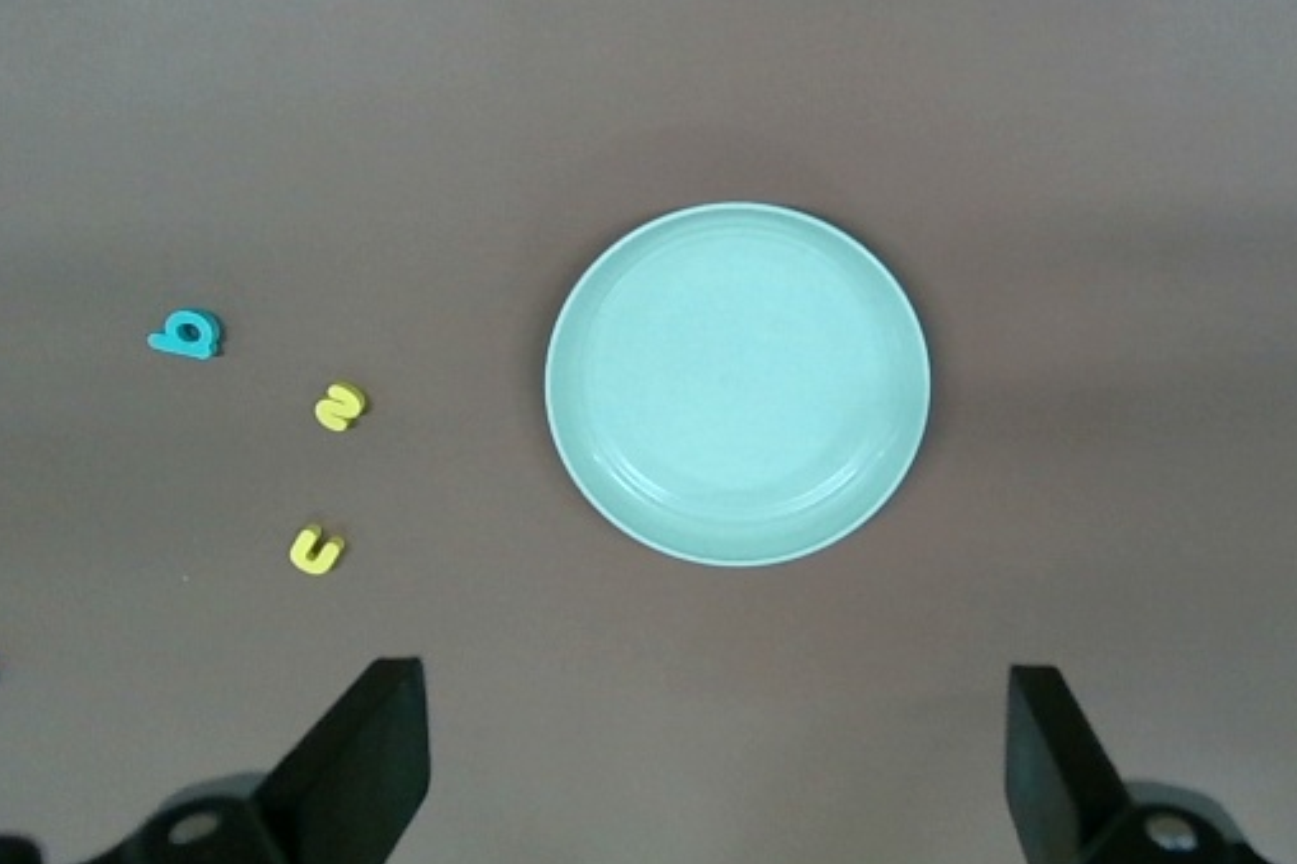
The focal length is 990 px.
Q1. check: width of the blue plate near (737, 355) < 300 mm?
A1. yes

